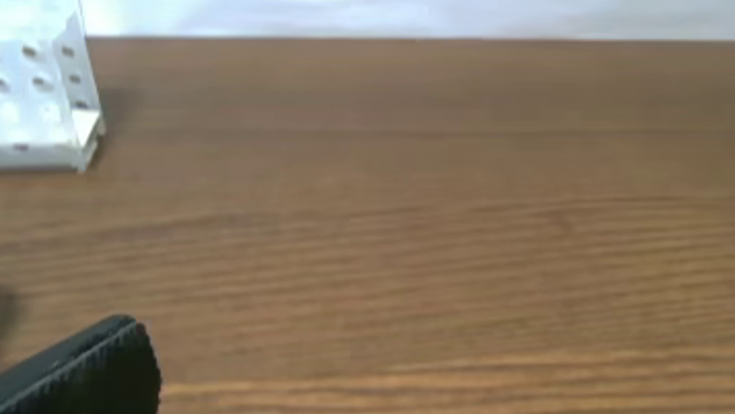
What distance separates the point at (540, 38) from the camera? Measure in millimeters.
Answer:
Approximately 624 millimeters
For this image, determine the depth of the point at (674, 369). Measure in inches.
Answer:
Approximately 12.1 inches
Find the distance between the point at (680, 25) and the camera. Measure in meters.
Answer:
Approximately 0.615 meters
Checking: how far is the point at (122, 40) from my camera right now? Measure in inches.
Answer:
Approximately 24.1 inches
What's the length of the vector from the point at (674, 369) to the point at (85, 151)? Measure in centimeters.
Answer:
Approximately 37.2 centimeters
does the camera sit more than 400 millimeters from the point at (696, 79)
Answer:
Yes
